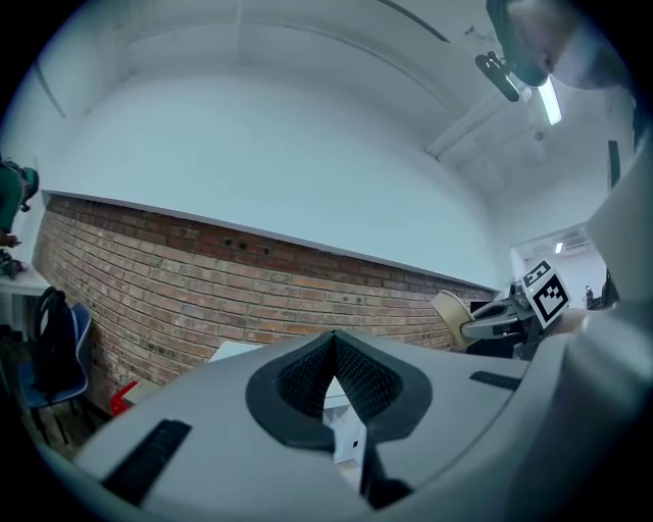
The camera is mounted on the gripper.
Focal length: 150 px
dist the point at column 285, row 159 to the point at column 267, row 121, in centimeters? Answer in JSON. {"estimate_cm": 34.9}
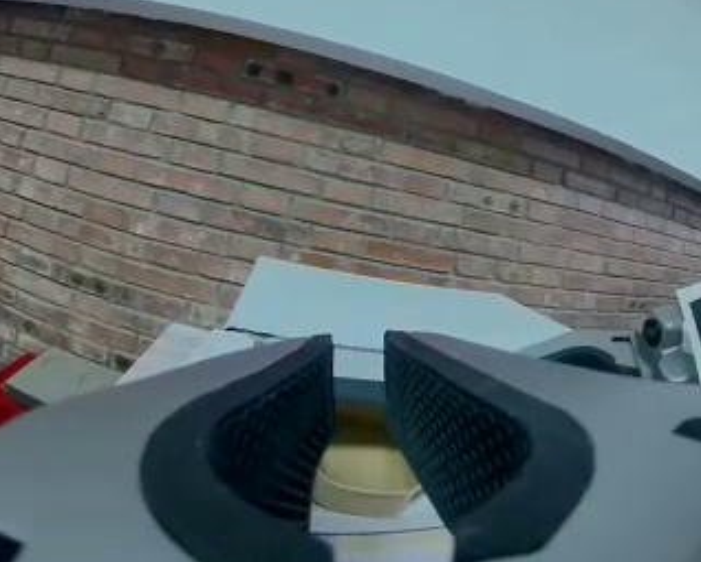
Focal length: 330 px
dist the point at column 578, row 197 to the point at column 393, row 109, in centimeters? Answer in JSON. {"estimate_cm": 63.3}
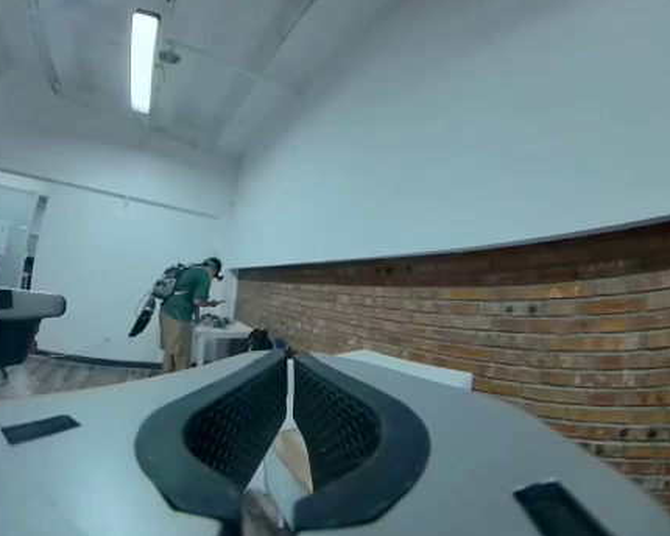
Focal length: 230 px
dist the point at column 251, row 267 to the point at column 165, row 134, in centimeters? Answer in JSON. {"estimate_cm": 228.2}
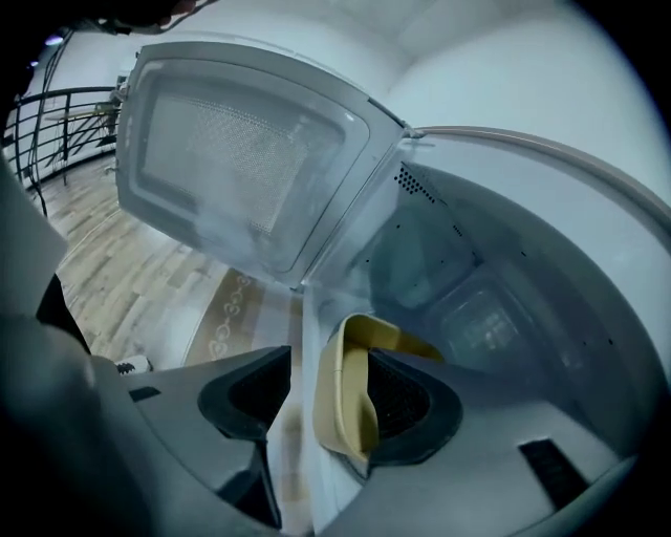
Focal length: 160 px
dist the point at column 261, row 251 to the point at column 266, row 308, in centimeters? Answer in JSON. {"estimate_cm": 7.8}
